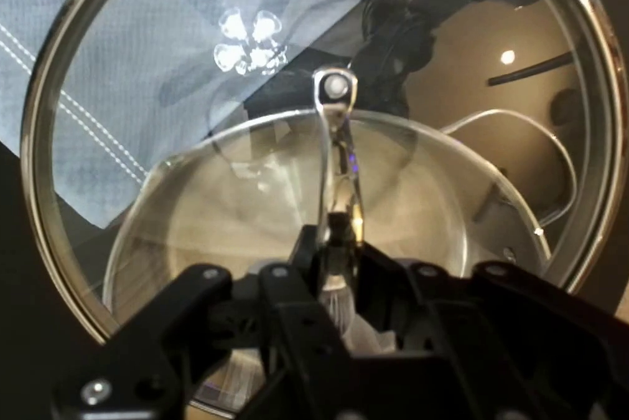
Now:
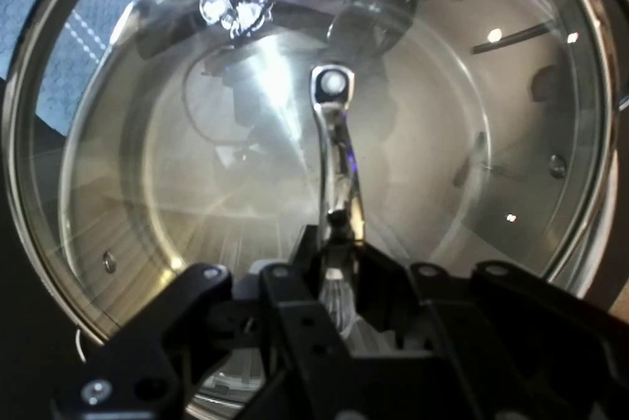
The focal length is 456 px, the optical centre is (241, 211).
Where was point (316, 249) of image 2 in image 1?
on the gripper
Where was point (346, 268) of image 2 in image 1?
on the gripper
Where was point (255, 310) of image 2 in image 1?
on the gripper
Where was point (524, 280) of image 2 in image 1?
on the gripper
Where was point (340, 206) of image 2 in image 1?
moved
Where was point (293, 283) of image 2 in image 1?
on the gripper
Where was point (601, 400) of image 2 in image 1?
on the gripper
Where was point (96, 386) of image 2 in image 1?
on the gripper
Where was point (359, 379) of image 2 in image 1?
on the gripper
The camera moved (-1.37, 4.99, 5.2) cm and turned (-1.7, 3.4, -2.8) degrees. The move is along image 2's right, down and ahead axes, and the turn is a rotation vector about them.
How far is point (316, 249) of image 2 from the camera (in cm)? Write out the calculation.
In image 1: it moves with the camera, so can't triangulate
Depth: about 14.7 cm
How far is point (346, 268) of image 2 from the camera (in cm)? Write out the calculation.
In image 1: it moves with the camera, so can't triangulate
Depth: about 14.3 cm
